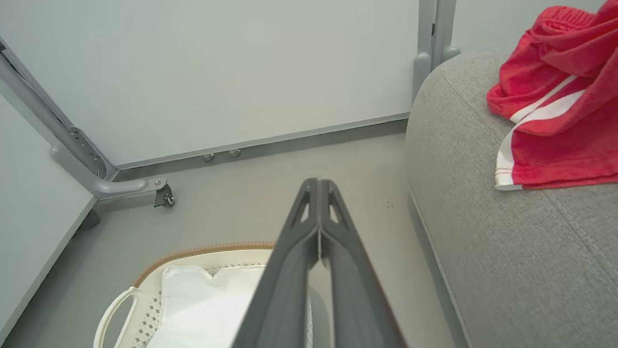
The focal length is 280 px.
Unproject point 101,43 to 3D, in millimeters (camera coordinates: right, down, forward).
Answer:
(-485, -305, 617)

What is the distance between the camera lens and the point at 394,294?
0.504 metres

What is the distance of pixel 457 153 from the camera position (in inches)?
12.49

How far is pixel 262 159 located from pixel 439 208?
60.3cm

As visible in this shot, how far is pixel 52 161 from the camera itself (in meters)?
0.669

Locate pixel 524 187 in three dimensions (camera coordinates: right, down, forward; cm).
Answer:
(18.4, 1.2, 23.3)

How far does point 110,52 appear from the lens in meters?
0.632

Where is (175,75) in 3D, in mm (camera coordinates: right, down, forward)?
(-333, -246, 675)

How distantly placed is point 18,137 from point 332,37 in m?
0.750

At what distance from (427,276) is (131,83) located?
0.812m

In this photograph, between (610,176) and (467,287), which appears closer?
(610,176)

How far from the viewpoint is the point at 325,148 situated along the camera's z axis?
84.3cm

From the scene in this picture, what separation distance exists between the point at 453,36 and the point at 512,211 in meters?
0.552

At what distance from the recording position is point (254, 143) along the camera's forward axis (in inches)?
32.45

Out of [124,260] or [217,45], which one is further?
[124,260]

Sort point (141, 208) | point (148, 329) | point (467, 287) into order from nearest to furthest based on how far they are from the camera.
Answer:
point (467, 287), point (148, 329), point (141, 208)

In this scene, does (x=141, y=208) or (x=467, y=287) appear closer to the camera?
(x=467, y=287)

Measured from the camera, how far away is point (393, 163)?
733 mm

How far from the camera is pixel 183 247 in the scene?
27.05 inches

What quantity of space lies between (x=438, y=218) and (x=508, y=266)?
0.141 meters

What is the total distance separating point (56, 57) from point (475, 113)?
0.892 meters

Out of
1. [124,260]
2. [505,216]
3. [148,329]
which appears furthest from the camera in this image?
[124,260]

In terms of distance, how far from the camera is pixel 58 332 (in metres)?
0.591
